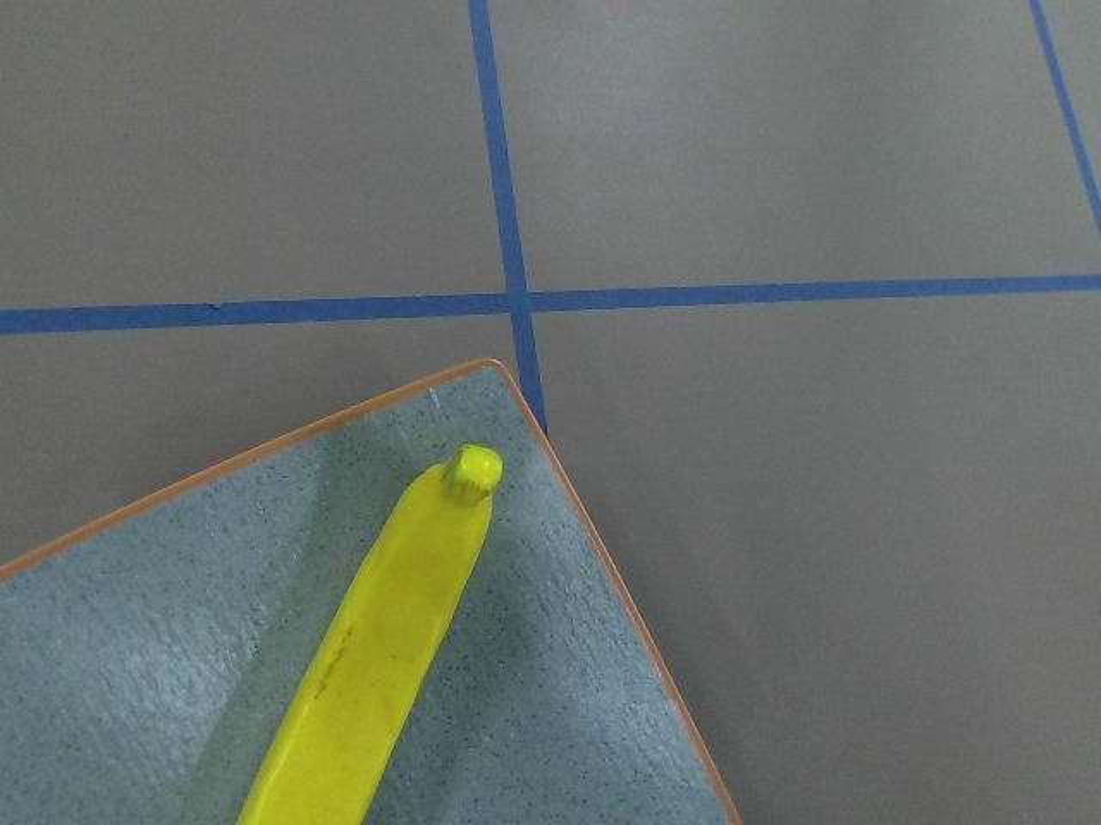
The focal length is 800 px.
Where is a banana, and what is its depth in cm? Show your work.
Pixel: (331, 748)
Edges: (332, 622), (429, 665)
Size in pixels = √((429 − 332)² + (665 − 622)²) = 106 px
Physical size ≈ 3.6 cm
Depth = focal length × physical size / size in pixels = 800 × 3.6 / 106 = 27.2 cm
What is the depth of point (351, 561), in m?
0.283
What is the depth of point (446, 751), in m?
0.291
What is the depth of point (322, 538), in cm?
28.1
